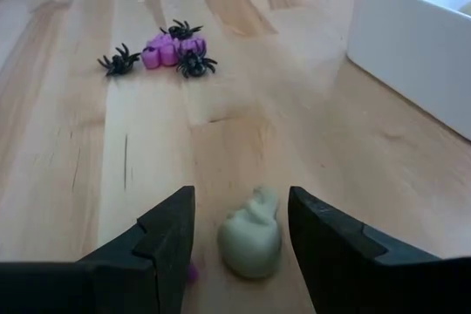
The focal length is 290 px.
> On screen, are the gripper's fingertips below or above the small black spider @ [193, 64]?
below
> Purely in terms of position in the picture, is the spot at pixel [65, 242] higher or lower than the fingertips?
lower
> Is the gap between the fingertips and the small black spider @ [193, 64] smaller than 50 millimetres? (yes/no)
no
